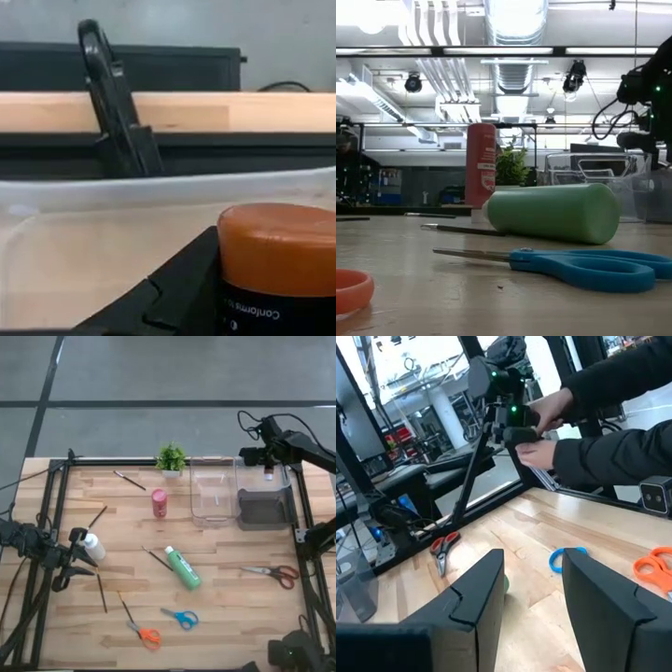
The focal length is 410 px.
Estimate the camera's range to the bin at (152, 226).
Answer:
20.6 centimeters.
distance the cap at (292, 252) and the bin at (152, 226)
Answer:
13.2 centimeters.
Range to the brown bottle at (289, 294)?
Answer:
7.9 centimeters.
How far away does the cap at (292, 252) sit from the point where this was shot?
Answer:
7.8 centimeters.
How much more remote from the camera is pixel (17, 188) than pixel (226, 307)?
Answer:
9.7 centimeters.
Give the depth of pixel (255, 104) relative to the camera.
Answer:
21.0 centimeters.
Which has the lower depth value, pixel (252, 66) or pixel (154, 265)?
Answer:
Pixel (154, 265).
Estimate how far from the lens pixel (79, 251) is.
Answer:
20.7 centimeters.
